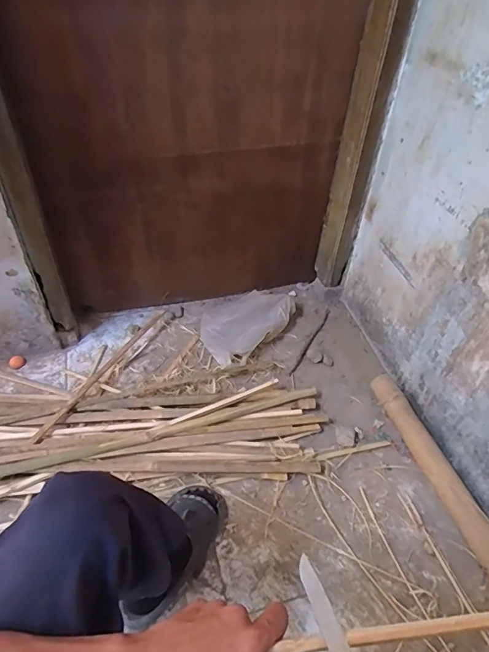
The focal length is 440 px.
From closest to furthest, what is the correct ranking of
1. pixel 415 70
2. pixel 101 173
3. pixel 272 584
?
pixel 272 584 → pixel 415 70 → pixel 101 173

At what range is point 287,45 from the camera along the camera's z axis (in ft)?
3.52

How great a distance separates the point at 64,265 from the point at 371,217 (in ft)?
2.96

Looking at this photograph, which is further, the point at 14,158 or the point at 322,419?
the point at 322,419

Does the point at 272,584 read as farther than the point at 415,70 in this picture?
No

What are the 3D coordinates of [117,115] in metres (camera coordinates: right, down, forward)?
(-0.312, -0.518, 1.087)

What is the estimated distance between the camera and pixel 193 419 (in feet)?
3.72

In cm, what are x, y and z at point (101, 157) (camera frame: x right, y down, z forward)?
(-36.2, -42.6, 111.5)

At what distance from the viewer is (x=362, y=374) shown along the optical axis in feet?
4.32

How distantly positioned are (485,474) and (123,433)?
85.2cm

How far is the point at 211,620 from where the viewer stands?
371 millimetres

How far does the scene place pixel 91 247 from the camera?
1271mm

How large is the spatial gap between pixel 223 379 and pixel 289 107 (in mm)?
760

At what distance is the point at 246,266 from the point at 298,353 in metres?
0.37

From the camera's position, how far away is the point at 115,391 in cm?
124.0

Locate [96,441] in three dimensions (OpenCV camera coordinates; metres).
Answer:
(-0.360, 0.282, 1.075)

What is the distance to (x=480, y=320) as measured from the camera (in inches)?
36.71

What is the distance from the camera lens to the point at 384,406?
119.1 cm

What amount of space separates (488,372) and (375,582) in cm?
49.6

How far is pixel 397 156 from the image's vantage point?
111.1 centimetres

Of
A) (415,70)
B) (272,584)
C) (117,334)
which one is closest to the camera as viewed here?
(272,584)

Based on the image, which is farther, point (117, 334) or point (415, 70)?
point (117, 334)

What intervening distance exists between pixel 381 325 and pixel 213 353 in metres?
0.51
